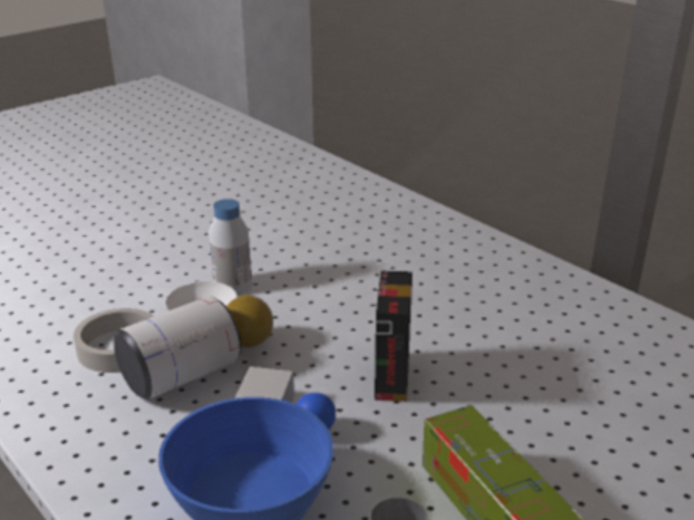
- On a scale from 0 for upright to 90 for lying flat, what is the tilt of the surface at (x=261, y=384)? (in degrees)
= 90
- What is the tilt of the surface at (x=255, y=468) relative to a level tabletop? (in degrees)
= 0
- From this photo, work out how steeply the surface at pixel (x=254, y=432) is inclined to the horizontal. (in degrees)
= 67
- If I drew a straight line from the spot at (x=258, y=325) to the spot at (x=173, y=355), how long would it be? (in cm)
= 11.0
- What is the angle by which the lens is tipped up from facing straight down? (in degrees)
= 62
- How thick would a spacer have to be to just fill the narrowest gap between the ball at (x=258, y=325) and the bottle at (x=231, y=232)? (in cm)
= 7.4
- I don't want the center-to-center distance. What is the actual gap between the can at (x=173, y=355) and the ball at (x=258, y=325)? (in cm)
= 0.6
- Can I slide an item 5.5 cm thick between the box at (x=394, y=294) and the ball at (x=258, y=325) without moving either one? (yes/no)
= Yes.
